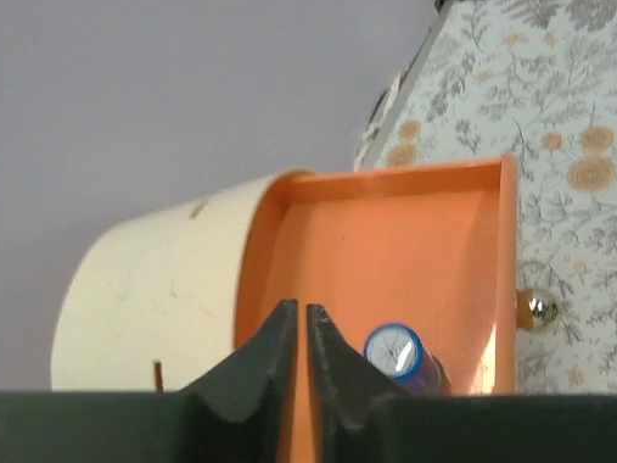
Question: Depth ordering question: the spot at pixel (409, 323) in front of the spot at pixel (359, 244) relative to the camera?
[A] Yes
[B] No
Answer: A

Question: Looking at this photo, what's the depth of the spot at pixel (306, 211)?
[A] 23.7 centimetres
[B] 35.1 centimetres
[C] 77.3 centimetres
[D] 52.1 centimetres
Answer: B

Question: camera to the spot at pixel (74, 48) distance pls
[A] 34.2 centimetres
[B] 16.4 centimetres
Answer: A

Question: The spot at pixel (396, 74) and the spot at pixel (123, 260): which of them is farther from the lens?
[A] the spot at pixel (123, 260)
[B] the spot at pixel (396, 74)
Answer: B

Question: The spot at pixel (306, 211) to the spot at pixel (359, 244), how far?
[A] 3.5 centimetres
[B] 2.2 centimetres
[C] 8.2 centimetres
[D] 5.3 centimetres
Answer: D

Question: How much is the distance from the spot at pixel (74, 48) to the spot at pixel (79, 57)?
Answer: 0.7 centimetres

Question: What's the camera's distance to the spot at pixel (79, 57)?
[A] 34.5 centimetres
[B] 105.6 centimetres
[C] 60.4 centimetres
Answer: A

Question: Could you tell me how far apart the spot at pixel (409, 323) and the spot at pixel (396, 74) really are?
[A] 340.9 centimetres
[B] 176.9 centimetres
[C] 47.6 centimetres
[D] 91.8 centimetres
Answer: C

